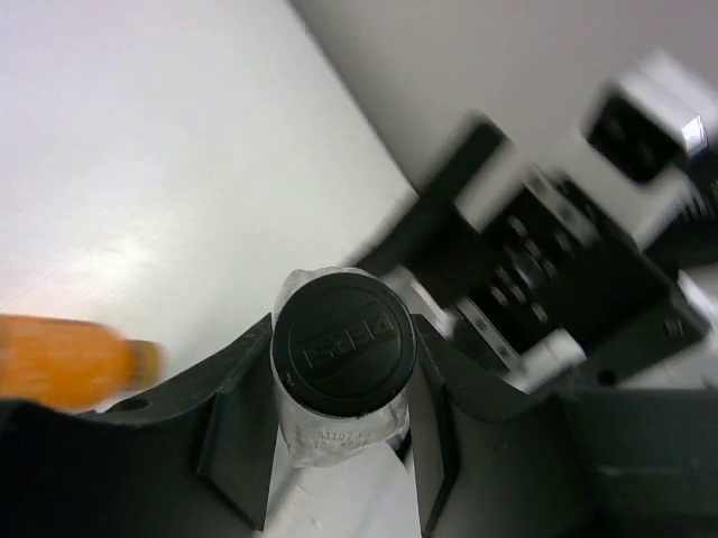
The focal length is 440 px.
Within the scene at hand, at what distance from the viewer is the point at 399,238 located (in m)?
0.215

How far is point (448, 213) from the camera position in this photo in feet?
0.723

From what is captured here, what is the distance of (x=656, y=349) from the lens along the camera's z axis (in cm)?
18.5

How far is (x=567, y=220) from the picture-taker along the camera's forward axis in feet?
0.689

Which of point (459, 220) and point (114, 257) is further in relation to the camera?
point (114, 257)

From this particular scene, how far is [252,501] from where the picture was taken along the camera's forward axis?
103 millimetres

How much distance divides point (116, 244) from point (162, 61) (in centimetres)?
21.3

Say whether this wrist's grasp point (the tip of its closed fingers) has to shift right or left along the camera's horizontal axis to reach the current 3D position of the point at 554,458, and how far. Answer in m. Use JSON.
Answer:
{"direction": "right", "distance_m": 0.023}

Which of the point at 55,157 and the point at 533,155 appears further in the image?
the point at 533,155

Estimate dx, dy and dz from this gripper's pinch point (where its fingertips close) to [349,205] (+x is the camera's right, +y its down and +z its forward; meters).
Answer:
(-0.011, -0.112, 0.452)

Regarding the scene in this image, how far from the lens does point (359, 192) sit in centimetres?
62.5

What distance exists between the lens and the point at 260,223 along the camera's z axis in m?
0.487

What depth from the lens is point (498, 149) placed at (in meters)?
0.209

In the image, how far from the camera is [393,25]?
63.4 centimetres

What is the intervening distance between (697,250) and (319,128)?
474 mm

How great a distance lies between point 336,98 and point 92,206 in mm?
393

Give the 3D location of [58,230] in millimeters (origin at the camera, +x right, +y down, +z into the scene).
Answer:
(-242, -36, 347)

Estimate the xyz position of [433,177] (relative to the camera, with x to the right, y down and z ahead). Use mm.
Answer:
(35, -48, 216)

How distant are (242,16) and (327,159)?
0.207m

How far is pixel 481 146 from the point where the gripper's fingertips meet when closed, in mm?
116

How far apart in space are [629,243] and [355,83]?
618 mm

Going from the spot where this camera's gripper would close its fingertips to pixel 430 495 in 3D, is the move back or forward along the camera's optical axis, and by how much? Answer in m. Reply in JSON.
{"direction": "back", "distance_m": 0.059}

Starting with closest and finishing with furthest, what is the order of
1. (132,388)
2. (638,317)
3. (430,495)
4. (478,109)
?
(430,495) → (638,317) → (132,388) → (478,109)

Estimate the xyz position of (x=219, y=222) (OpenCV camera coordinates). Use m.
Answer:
(-0.147, -0.054, 0.451)

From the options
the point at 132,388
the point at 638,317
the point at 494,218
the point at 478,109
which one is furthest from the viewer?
the point at 478,109

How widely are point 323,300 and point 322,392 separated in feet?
0.081

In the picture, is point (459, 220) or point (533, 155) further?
point (533, 155)
